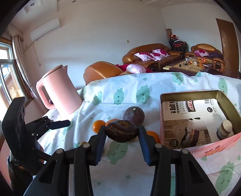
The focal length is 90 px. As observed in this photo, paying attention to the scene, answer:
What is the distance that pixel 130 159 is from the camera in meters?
0.15

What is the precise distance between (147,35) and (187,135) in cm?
361.2

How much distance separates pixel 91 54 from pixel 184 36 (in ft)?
12.40

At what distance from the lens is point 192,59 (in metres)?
1.48

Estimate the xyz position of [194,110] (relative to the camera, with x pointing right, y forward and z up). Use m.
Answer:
(0.189, 0.184, -0.018)

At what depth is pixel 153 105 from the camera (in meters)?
0.26

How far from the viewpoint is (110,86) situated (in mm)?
351

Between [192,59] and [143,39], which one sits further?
[143,39]

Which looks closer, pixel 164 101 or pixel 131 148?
pixel 131 148

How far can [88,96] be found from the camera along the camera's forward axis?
0.41 meters

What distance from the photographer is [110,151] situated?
0.586 ft

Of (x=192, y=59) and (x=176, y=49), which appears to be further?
(x=176, y=49)

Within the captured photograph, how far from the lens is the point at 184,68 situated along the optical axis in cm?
120.5

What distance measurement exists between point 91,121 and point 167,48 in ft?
12.78

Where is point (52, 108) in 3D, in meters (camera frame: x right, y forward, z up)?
(-0.353, 0.376, -0.026)

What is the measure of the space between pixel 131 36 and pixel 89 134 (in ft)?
10.10

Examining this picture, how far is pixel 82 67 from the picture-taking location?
6.711ft
